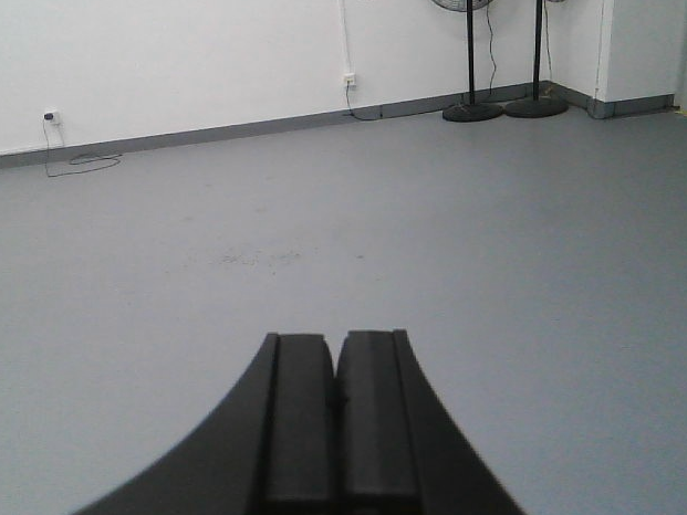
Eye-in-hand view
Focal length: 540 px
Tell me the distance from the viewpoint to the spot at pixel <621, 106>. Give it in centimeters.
302.1 centimeters

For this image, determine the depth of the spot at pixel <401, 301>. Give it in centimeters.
173.4 centimeters

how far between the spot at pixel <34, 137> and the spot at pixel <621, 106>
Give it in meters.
3.521 meters

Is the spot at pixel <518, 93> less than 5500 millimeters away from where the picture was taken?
yes

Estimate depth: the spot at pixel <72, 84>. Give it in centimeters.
331.9 centimeters

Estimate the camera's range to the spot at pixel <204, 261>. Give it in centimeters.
211.5 centimeters

